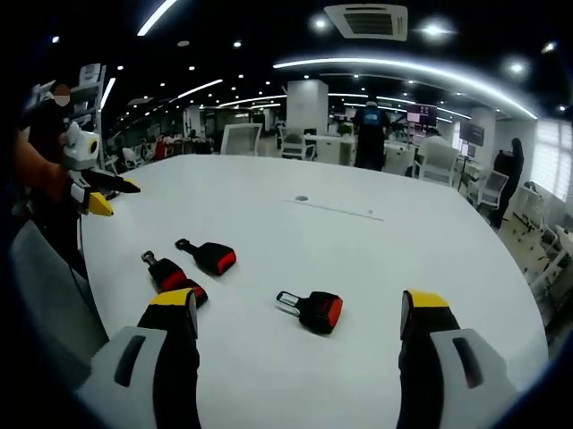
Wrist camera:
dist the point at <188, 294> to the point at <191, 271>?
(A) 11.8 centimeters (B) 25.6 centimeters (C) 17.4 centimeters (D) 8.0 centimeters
B
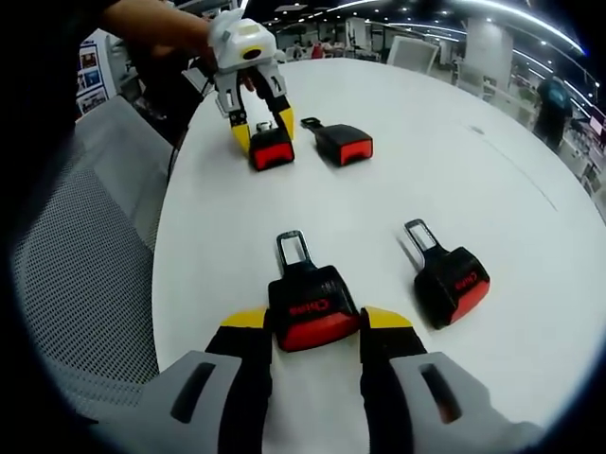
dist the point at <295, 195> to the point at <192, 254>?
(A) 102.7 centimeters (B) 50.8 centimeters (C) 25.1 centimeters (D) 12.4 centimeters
D
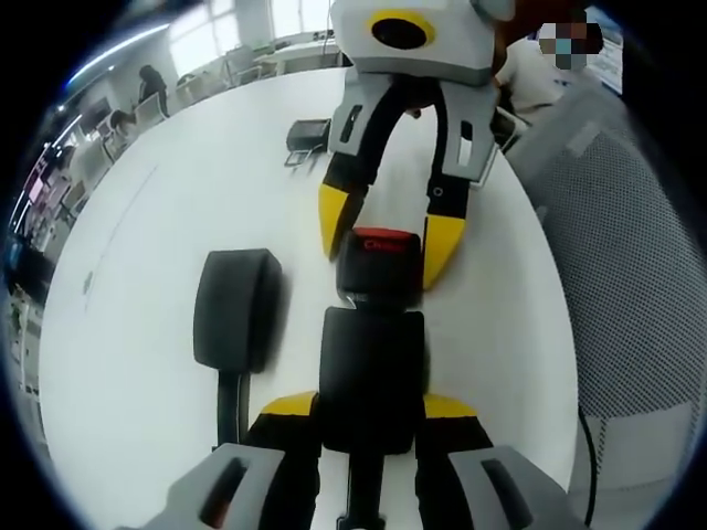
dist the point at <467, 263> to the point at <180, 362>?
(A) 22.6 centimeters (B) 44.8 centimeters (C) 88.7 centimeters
A
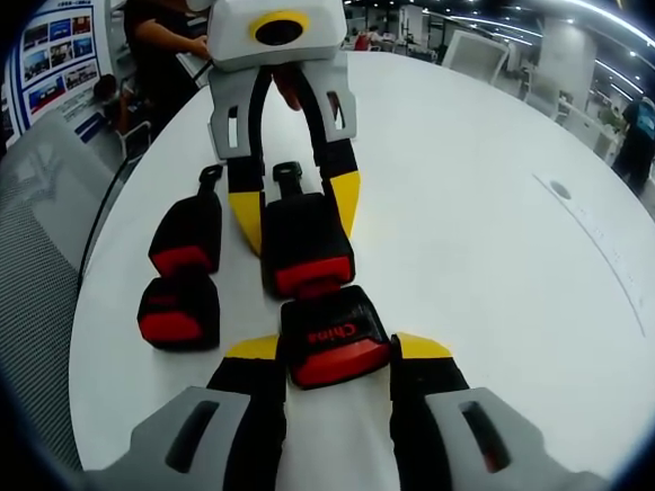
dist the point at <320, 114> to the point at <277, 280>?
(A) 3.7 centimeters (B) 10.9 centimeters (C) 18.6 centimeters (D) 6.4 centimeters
B
